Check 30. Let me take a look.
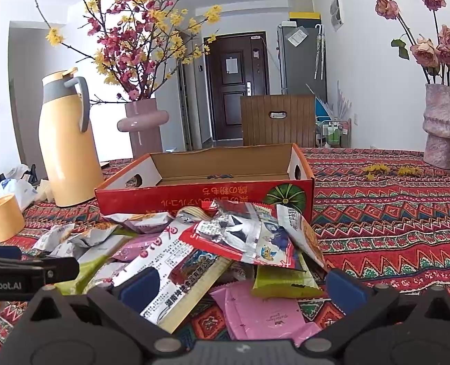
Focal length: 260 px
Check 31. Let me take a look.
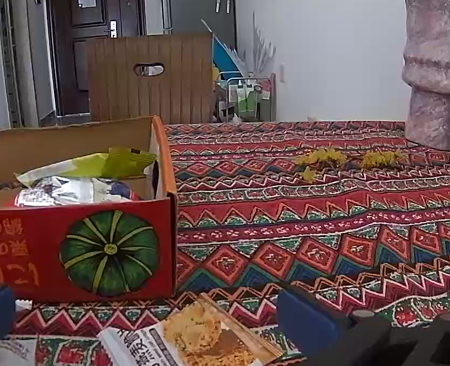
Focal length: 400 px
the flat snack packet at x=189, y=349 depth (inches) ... 7
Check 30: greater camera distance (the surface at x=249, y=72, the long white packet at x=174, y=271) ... surface at x=249, y=72
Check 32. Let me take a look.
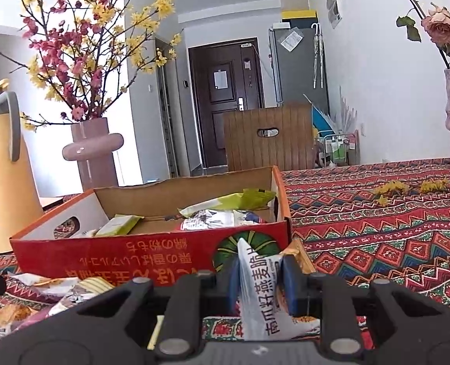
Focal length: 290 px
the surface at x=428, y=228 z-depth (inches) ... 11
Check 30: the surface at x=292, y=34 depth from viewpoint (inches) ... 106
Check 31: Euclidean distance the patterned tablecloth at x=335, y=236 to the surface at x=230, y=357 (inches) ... 7
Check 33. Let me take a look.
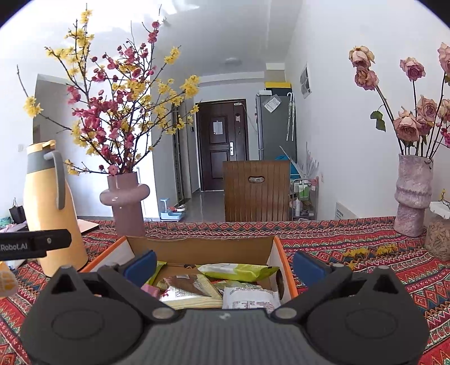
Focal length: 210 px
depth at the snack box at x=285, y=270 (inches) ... 11
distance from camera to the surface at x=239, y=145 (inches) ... 185
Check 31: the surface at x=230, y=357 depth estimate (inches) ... 7
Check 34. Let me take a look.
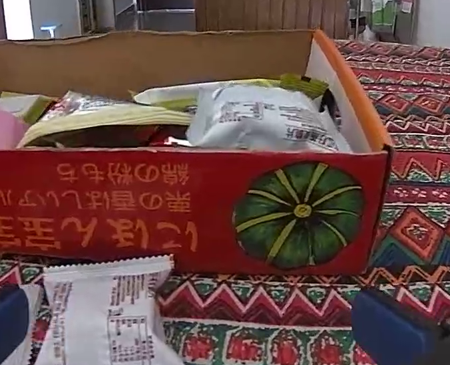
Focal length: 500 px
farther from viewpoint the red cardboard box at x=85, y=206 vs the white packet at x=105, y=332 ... red cardboard box
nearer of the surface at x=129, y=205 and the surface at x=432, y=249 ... surface at x=129, y=205
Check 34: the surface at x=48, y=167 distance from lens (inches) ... 8
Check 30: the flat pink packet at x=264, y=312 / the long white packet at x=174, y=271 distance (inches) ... 3
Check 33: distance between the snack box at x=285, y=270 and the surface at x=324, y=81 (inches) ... 68
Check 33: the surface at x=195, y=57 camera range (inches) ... 120
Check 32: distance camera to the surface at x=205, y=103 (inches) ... 190
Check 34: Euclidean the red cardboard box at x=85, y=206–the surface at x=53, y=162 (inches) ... 1
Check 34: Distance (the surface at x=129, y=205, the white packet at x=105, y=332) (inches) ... 2
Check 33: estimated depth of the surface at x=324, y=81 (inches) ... 54
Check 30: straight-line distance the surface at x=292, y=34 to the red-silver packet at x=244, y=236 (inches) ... 127
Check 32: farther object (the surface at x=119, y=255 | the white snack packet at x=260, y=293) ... surface at x=119, y=255
